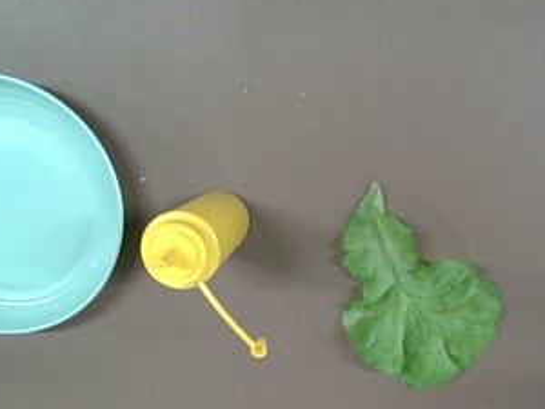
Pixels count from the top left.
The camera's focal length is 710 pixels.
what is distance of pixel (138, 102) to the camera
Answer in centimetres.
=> 56.3 centimetres
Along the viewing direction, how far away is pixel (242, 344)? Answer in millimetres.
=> 581 millimetres
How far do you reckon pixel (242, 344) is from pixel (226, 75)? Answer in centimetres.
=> 21.3 centimetres
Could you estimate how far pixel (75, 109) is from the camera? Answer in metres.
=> 0.569 metres
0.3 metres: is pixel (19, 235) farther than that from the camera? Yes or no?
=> Yes
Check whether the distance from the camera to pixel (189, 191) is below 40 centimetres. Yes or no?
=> No
